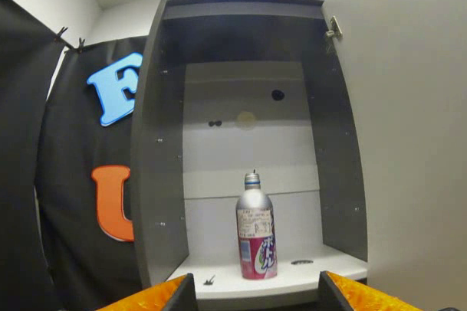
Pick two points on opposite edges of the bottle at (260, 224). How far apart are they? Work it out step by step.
True size ≈ 5.9 cm
Edges: (237, 226), (275, 224)
Size in the image = √((275 - 237)² + (226 - 224)²) = 38 px
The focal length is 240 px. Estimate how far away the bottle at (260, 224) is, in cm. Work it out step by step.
Depth = focal length · true size / size in the image = 240 · 5.9 / 38 = 37.3 cm
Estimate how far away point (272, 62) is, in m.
0.678
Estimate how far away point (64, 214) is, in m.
0.638
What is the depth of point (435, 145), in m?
0.212
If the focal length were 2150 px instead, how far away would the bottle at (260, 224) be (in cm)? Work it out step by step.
Depth = focal length · true size / size in the image = 2150 · 5.9 / 38 = 333.8 cm
